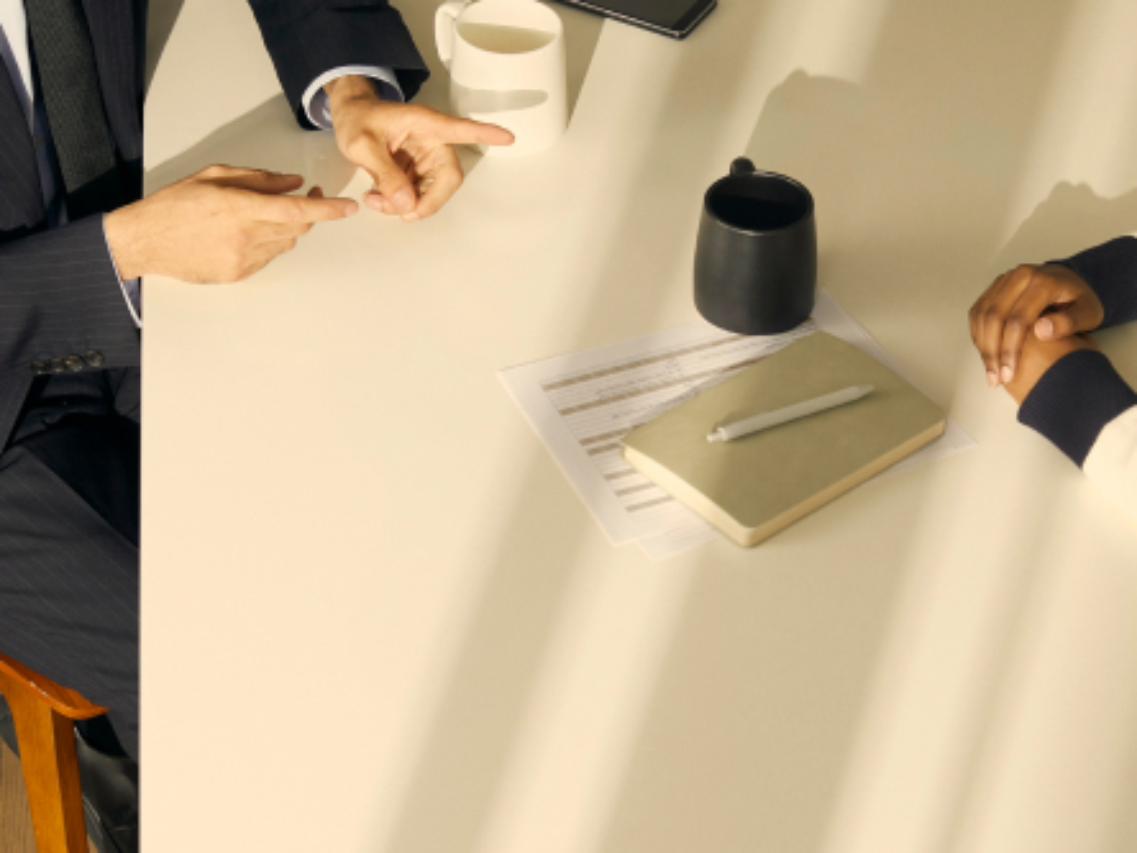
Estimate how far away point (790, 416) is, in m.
1.520
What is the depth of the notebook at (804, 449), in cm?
150.8
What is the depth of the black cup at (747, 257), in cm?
158.2
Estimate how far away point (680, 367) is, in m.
1.561
